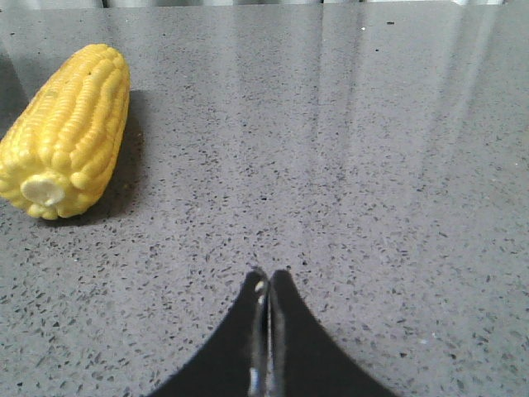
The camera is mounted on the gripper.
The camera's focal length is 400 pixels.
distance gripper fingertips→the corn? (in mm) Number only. 121
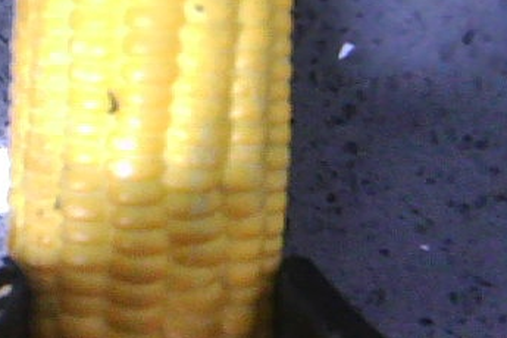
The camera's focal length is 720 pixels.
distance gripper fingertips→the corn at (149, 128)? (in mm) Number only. 35
